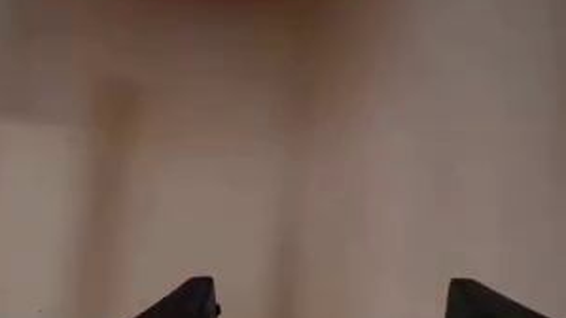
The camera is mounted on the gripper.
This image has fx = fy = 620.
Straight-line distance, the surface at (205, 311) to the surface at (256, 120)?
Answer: 19.9 cm
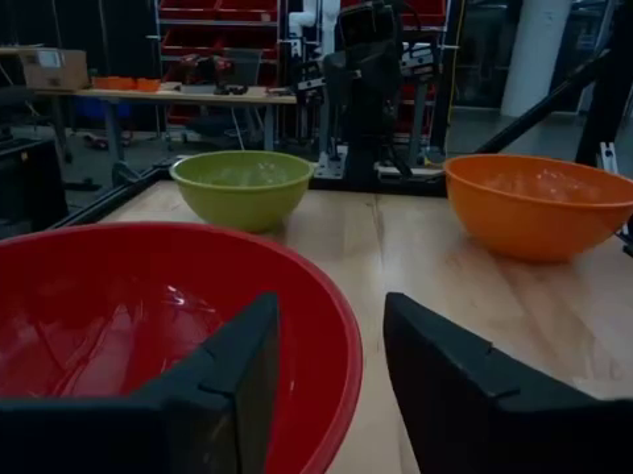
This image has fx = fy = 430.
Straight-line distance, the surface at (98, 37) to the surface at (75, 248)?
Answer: 430.6 cm
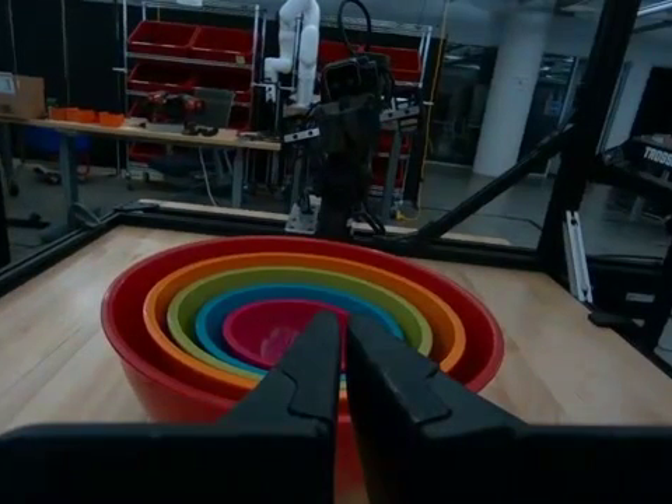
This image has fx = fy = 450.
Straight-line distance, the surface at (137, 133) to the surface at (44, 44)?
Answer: 188.2 cm
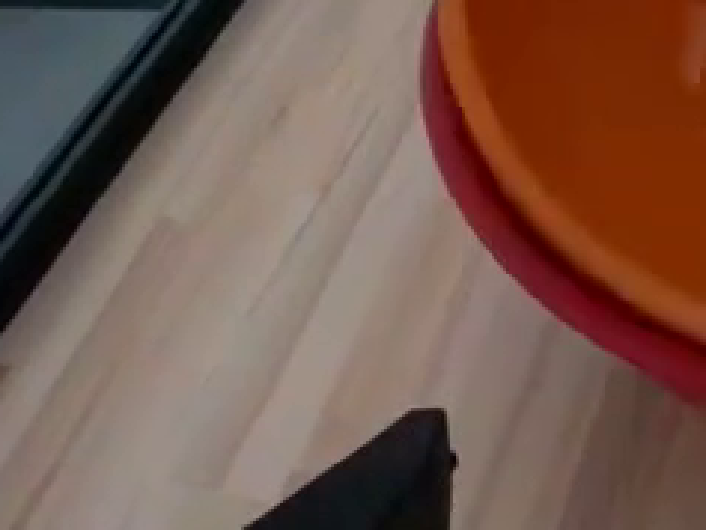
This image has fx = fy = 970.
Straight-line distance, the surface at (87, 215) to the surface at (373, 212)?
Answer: 13.9 cm
